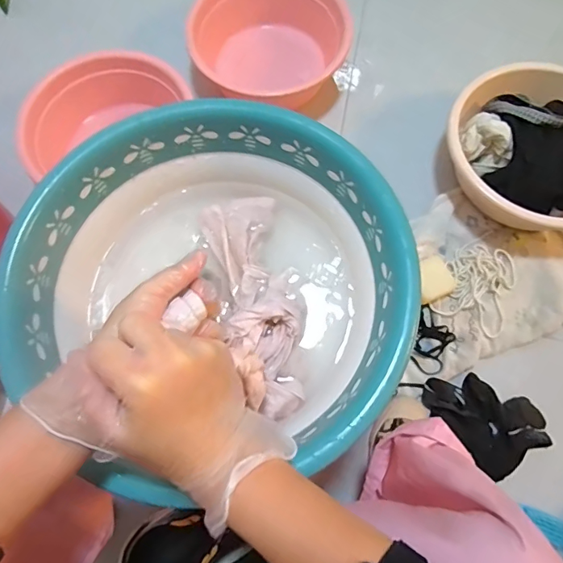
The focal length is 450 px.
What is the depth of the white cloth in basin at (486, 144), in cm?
76.9
